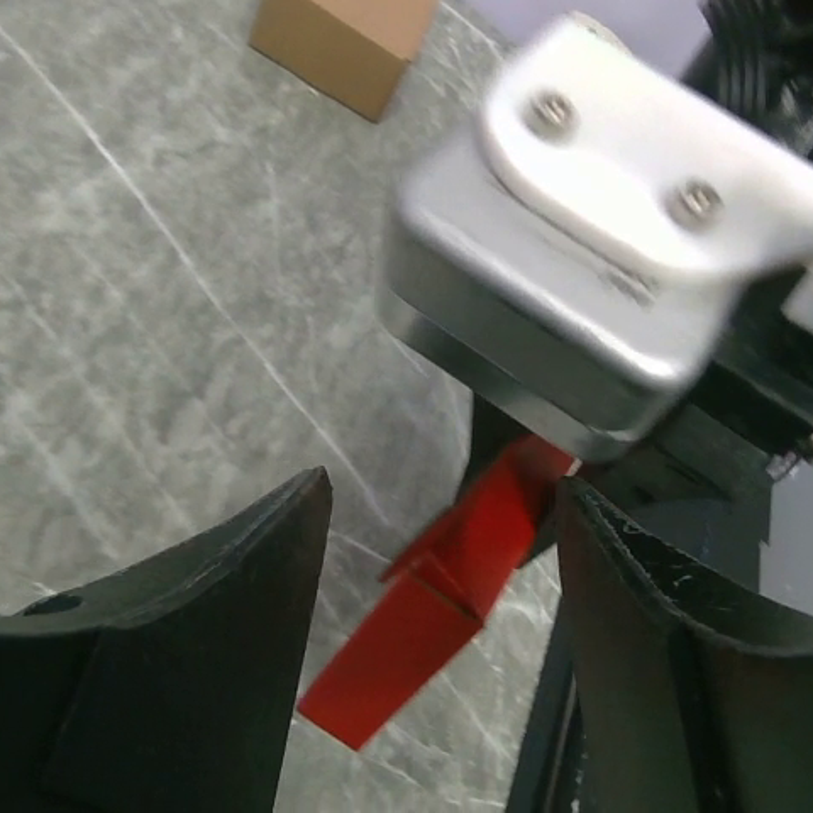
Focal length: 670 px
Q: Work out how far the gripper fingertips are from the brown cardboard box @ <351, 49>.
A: 365 millimetres.
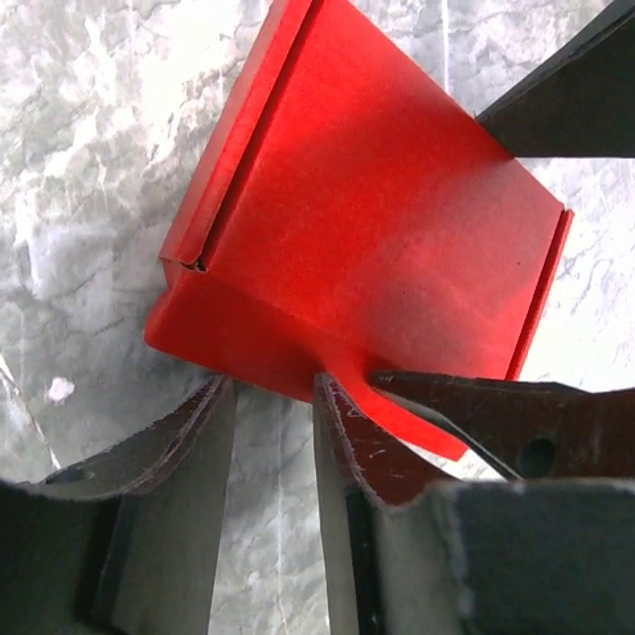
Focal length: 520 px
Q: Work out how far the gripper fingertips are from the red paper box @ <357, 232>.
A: 49 millimetres.
